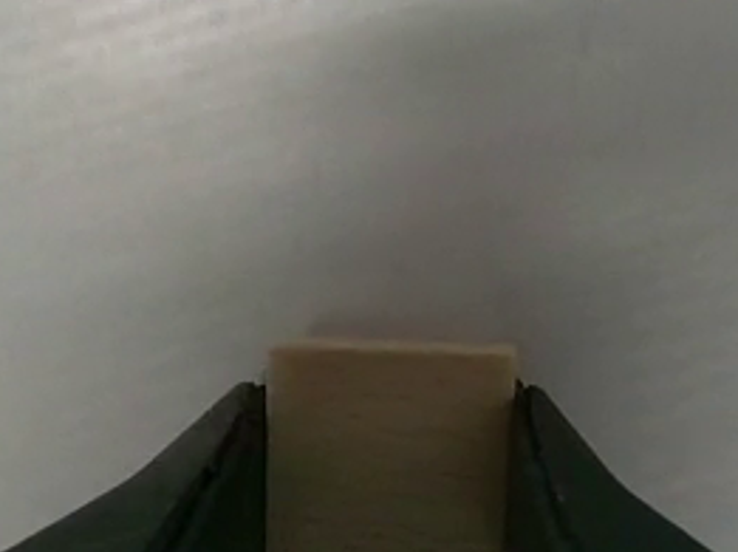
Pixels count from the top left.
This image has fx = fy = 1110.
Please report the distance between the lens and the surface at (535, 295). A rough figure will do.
15 cm

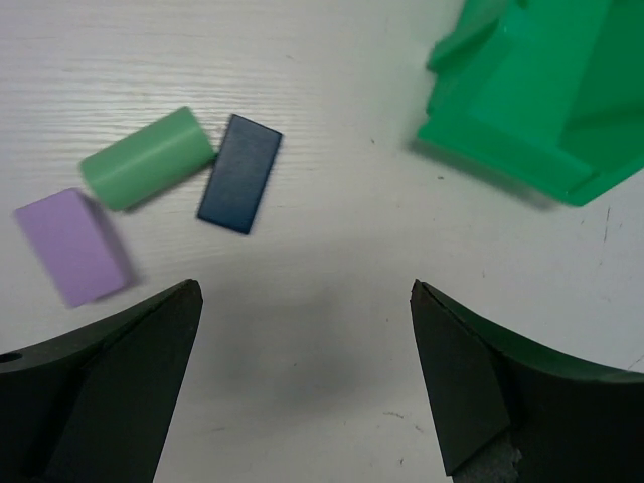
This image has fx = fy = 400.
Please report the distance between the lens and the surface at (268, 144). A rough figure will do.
21 cm

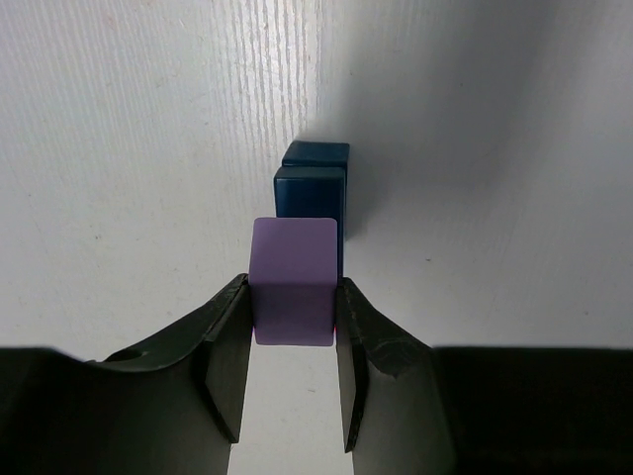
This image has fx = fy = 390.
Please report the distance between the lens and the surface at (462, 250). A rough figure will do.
22 cm

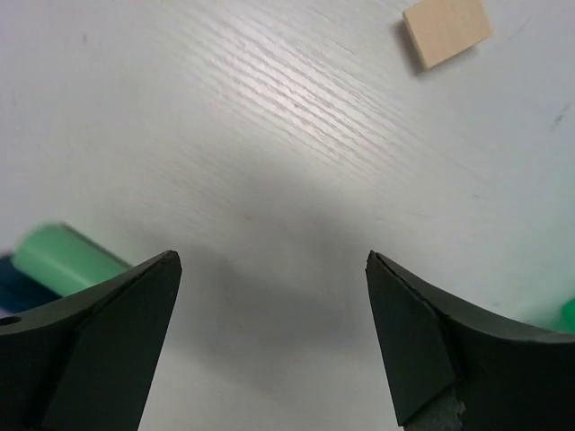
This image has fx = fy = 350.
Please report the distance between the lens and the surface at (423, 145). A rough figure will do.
20 cm

